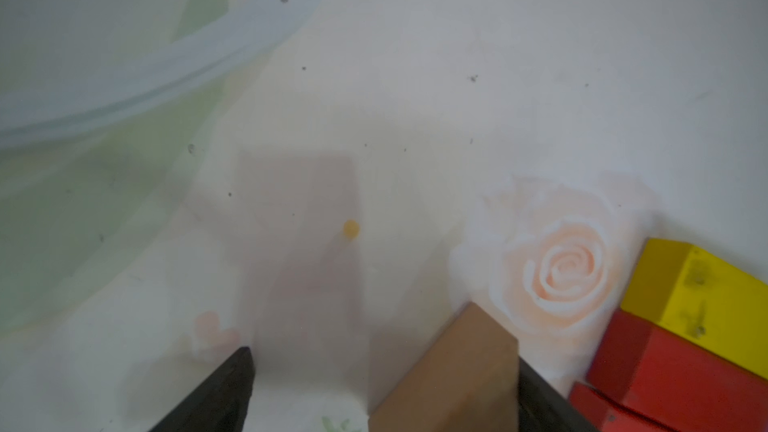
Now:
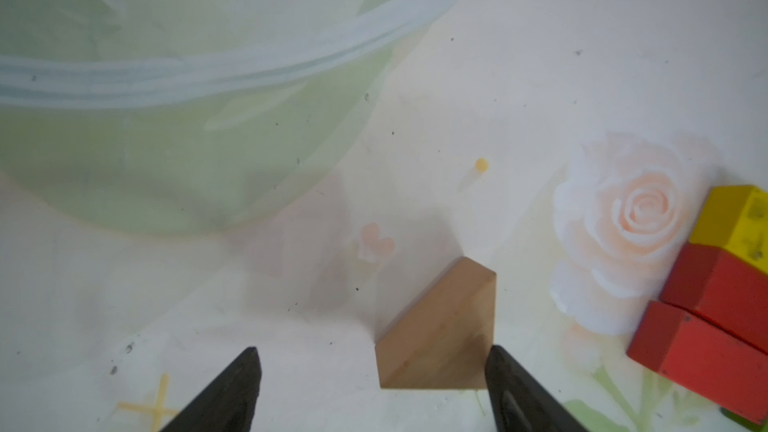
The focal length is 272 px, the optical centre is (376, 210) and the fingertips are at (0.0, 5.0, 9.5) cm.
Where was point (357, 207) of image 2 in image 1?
[187, 292]
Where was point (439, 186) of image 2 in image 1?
[297, 258]
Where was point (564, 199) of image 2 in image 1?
[463, 263]
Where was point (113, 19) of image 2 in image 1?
out of view
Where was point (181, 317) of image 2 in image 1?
out of view
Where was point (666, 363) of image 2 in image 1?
out of view
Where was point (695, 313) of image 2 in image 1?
[623, 407]
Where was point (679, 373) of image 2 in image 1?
out of view
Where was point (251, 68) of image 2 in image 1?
[28, 119]
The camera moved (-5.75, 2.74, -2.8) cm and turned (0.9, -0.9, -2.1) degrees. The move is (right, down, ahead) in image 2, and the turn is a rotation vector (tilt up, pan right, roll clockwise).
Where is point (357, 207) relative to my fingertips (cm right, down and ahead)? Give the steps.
Same point in image 1: (187, 292)
Lens distortion: small
Corrected for the turn = (187, 292) rotated by (-0.9, 0.9, 2.1) degrees = (189, 289)
Disparity in x = 189 - 357 = -168 px
Pixels from centre = 189 - 376 = -187 px
Depth = (focal length * move right - pixels from centre * move ahead) / disparity = (272 * (-5.75) - (-187) * (-2.8)) / (-168) = (-1564 - 523.6) / (-168) = -2087.6 / (-168) = 12.4 cm
Right of the camera = (x - centre x) * depth / focal length = (357 - 376) * 12.4 / 272 = -0.9 cm
Down from the camera = (y - centre y) * depth / focal length = (207 - 210) * 12.4 / 272 = -0.1 cm
From the fingertips = (right, down, depth) - fingertips = (-0.9, -0.1, 12.4) - (0.0, 5.0, 9.5) = (-0.9, -5.1, 2.9) cm
If I closed now, would that point be between the fingertips? no
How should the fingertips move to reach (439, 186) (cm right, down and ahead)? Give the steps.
Same point in image 1: (297, 258)
Lens distortion: small
Corrected for the turn = (297, 258) rotated by (-0.9, 0.9, 2.1) degrees = (300, 259)
Disparity in x = 300 - 439 = -139 px
Pixels from centre = 300 - 376 = -76 px
Depth = (focal length * move right - pixels from centre * move ahead) / disparity = (272 * (-5.75) - (-76) * (-2.8)) / (-139) = (-1564 - 212.8) / (-139) = -1776.8 / (-139) = 12.8 cm
Right of the camera = (x - centre x) * depth / focal length = (439 - 376) * 12.8 / 272 = 3.0 cm
Down from the camera = (y - centre y) * depth / focal length = (186 - 210) * 12.8 / 272 = -1.1 cm
From the fingertips = (right, down, depth) - fingertips = (3.0, -1.1, 12.8) - (0.0, 5.0, 9.5) = (3.0, -6.1, 3.3) cm
If I closed now, would that point be between the fingertips? no
